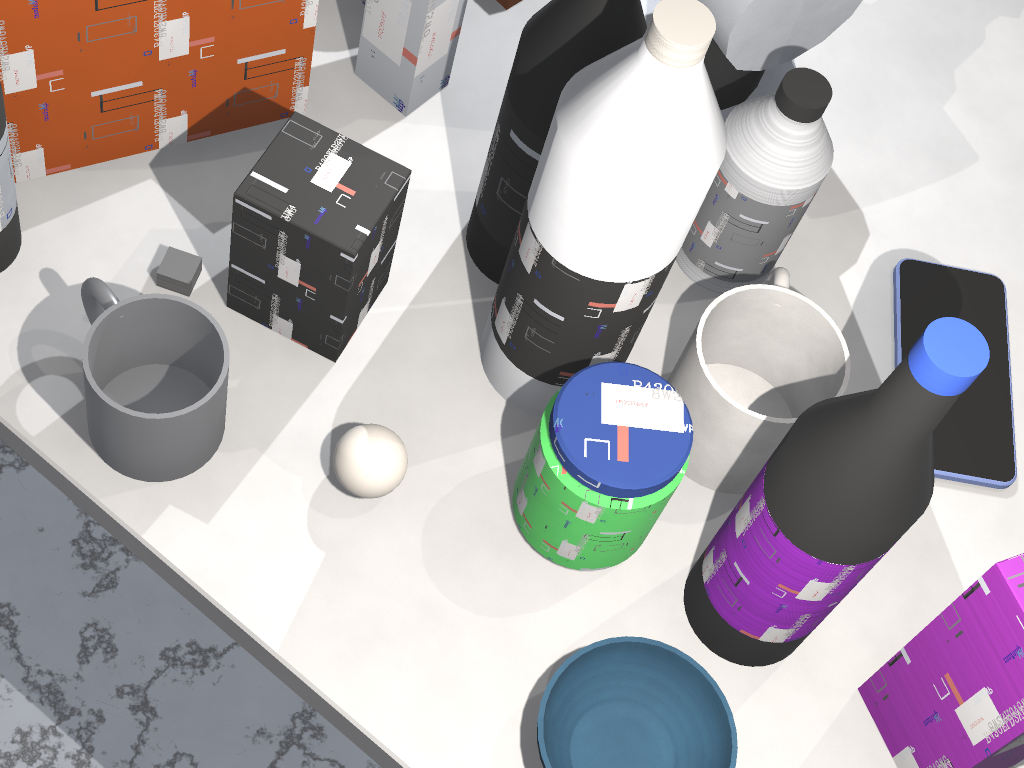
**Question:** More than 200 centimetres between the camera and the ball at (370, 461)? True or false?
**Answer:** false

**Question:** If I'm looking through this camera, how far away is the box at (314, 235)? Roughly is fine. Spell it out.
**Answer:** ninety centimetres

**Question:** I want to know how far the bottle at (761, 184) is from the camera. Roughly is fine. Spell it out.
**Answer:** ninety-eight centimetres

**Question:** I'd like the distance from the camera to the block at (179, 271). Roughly is fine. Spell it out.
**Answer:** one hundred centimetres

**Question:** Give me the depth of pixel (299, 493). Roughly is fine. Spell it out.
**Answer:** ninety-six centimetres

**Question:** Compute the depth of pixel (295, 490) in camera coordinates. Roughly is fine. Spell it out.
**Answer:** ninety-six centimetres

**Question:** Estimate depth: pixel (180, 45). Roughly is fine. Spell it out.
**Answer:** ninety-eight centimetres

